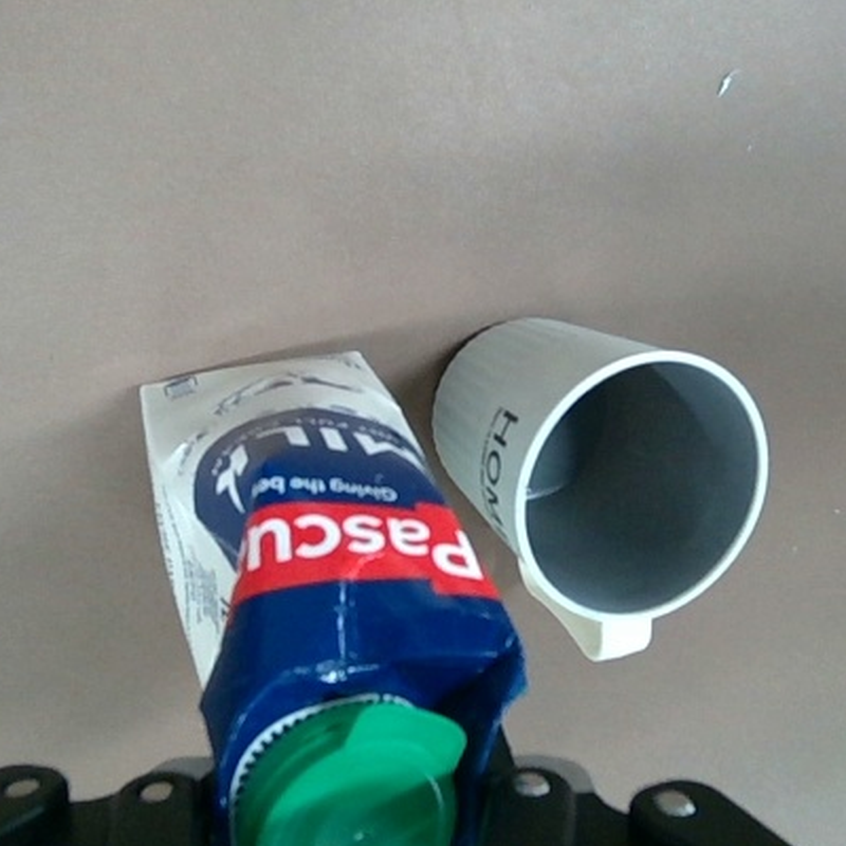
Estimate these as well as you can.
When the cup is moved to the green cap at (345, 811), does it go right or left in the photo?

Left

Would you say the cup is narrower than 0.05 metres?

No

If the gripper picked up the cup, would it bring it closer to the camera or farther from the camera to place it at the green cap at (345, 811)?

Closer

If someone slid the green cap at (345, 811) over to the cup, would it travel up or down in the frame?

Up

